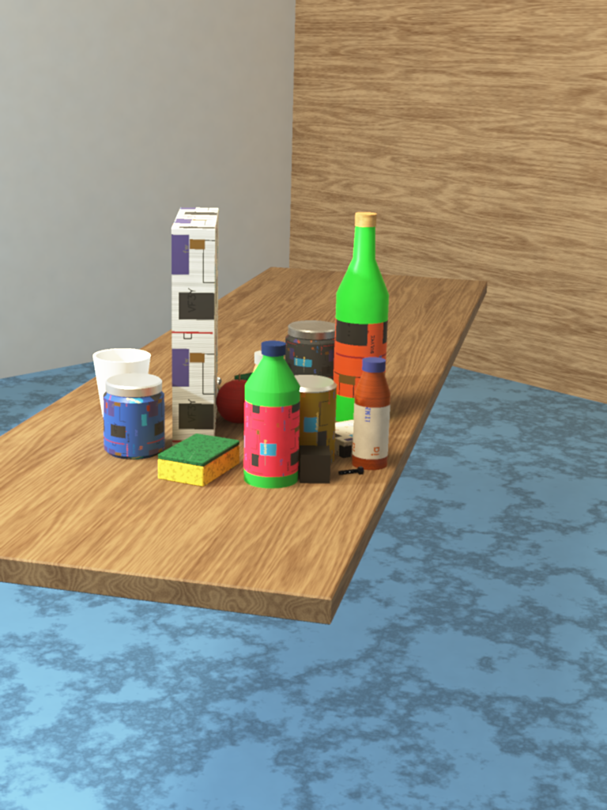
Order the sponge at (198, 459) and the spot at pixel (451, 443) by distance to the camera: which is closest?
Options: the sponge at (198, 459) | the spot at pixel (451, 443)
the sponge at (198, 459)
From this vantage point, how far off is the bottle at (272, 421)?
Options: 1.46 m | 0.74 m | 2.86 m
1.46 m
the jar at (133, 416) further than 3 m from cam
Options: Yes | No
No
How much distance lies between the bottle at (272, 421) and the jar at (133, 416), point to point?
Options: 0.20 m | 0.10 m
0.20 m
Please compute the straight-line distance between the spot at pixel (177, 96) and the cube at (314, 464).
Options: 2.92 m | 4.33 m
4.33 m
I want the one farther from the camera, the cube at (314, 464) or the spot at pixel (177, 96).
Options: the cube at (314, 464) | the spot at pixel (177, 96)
the spot at pixel (177, 96)
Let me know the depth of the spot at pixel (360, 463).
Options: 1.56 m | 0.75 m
1.56 m
